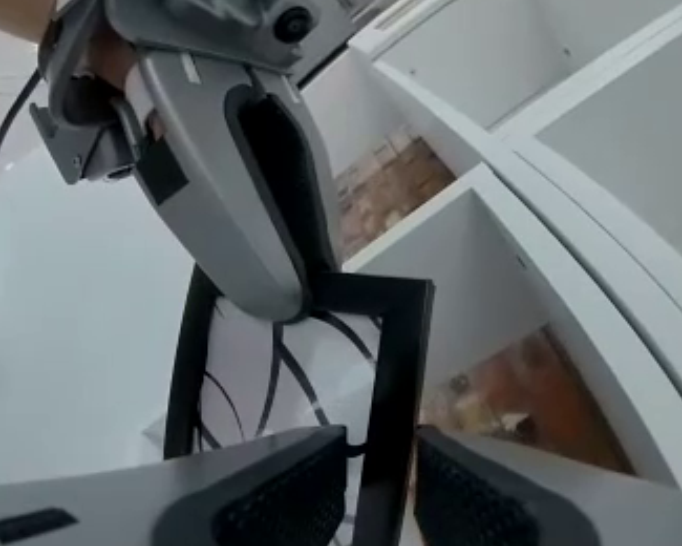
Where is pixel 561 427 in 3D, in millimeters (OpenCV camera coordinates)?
(256, 187, 303)

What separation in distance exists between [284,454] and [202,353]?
8.1cm

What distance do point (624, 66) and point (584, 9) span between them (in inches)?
14.42

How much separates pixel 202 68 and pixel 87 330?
46.4cm

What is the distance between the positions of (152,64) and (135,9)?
1.9cm

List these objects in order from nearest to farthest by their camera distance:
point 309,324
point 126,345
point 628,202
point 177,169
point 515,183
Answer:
point 177,169 → point 309,324 → point 515,183 → point 628,202 → point 126,345

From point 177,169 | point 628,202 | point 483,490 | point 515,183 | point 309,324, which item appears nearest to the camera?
point 483,490

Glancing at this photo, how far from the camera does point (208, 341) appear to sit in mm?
147

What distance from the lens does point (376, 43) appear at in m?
0.464

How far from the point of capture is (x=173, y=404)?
145 millimetres

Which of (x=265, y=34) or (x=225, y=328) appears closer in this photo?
(x=265, y=34)

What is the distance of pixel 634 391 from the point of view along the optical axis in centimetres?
7.6

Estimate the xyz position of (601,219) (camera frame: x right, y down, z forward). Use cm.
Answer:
(11.1, -2.3, 10.9)

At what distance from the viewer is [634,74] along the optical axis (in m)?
0.127

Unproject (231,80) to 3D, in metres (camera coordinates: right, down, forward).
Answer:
(-0.043, -0.072, 0.108)

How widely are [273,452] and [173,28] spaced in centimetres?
13.5

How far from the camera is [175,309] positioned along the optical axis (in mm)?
536

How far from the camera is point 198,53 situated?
0.094 metres

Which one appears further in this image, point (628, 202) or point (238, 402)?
point (628, 202)

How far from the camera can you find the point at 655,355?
76 mm

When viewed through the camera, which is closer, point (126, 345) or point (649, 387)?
point (649, 387)

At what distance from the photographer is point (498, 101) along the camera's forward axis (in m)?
0.518

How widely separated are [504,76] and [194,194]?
620 mm
